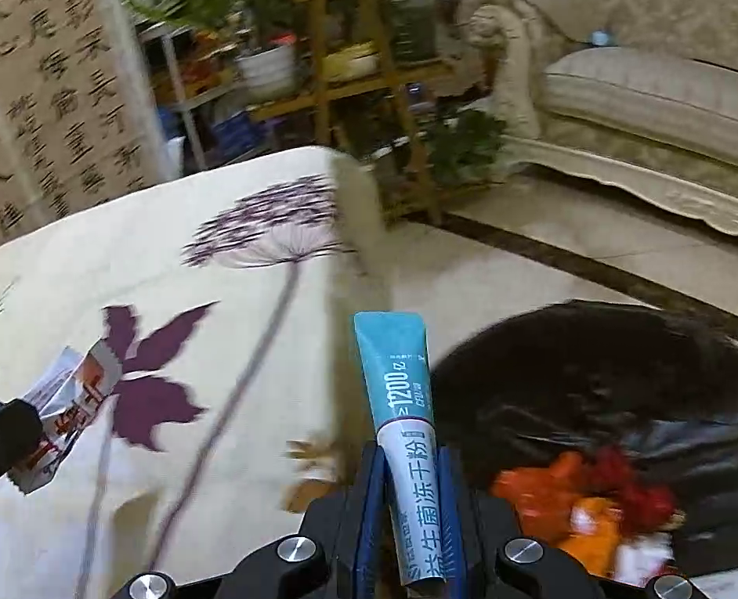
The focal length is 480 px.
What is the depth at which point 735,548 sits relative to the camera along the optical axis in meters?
0.193

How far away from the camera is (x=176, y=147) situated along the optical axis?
1108 millimetres

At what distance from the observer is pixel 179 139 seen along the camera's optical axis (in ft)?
3.664

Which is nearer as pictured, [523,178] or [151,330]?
[151,330]

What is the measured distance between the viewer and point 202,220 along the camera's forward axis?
1.204 ft

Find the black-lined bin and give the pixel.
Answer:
[631,414]

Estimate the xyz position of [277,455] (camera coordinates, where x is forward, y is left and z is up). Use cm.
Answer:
(18.2, 3.7, -6.1)

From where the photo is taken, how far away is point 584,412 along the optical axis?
346 millimetres

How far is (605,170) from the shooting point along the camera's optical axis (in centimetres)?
133.8

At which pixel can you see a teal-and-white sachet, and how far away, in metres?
[404, 414], 0.128 metres

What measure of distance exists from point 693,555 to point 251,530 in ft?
0.841

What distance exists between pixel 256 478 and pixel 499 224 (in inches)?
53.84

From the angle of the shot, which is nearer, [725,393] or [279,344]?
[279,344]

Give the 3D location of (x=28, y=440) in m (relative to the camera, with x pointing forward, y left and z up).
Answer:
(0.122, 0.111, -0.042)

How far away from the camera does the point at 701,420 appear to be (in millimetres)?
279

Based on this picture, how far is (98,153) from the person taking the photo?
3.153 feet

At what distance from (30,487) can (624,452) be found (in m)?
0.319

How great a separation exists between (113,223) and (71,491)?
29.7 centimetres

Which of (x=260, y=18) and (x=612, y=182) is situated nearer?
(x=260, y=18)
